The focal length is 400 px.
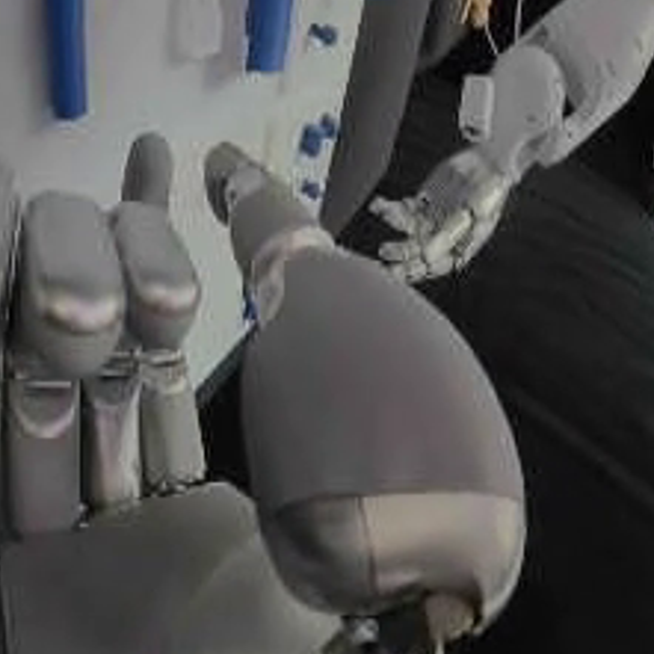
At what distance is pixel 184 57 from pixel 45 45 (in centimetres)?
7.9

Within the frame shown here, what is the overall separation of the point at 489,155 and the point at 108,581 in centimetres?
43.3

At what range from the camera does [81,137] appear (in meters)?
0.136

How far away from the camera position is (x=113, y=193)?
16.7 cm

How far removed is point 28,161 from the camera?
0.383 ft

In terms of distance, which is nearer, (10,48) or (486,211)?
(10,48)

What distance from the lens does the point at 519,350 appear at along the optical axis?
1366 millimetres

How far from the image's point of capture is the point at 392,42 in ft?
1.664

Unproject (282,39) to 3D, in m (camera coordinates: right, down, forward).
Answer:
(-0.018, -0.123, 0.193)

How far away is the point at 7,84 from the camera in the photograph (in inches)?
3.72

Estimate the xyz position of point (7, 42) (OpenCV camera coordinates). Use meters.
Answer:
(-0.102, -0.075, 0.087)

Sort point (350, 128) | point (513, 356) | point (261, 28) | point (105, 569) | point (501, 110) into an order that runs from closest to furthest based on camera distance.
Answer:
point (105, 569), point (261, 28), point (501, 110), point (350, 128), point (513, 356)

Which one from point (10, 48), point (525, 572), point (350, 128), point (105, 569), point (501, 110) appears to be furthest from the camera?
point (525, 572)

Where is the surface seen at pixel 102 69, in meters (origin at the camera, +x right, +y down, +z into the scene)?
(-0.088, -0.085, 0.130)

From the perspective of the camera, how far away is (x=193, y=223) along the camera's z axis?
0.241 m

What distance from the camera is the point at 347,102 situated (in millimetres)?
434

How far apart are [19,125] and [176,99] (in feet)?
0.284

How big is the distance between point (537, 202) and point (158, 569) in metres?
2.368

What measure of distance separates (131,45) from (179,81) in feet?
0.122

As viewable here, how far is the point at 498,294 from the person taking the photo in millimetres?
1517

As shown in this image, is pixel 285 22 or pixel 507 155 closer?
pixel 285 22

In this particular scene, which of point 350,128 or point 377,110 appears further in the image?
point 377,110

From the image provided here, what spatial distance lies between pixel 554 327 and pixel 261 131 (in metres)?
1.544
